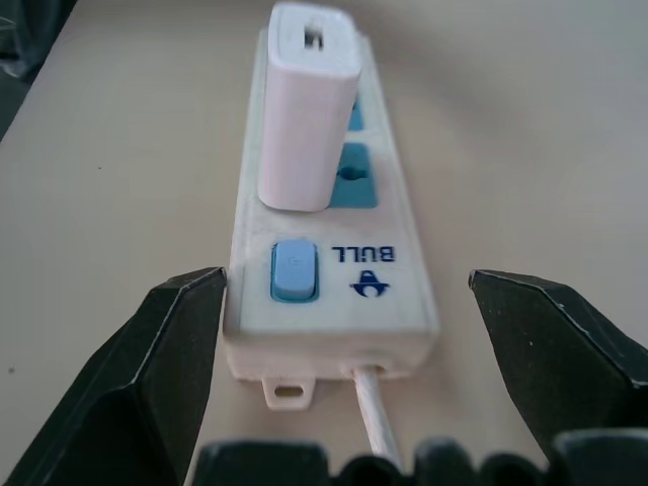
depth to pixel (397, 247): 11.6 centimetres
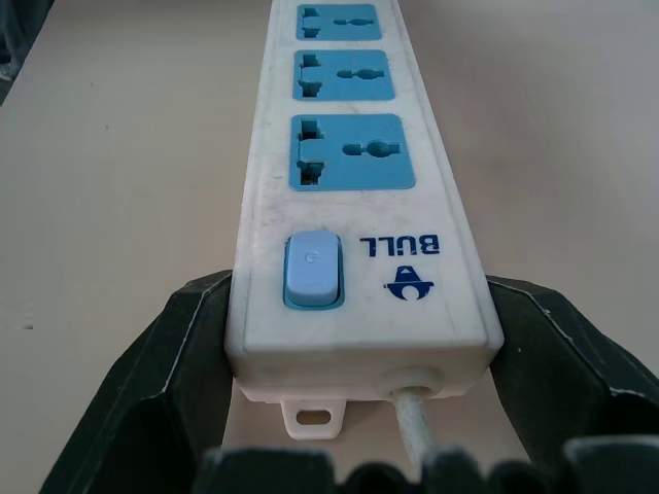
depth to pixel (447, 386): 8.5 centimetres
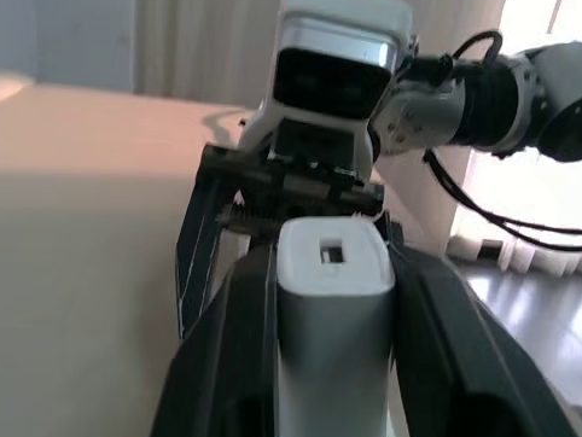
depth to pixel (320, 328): 8.5 centimetres
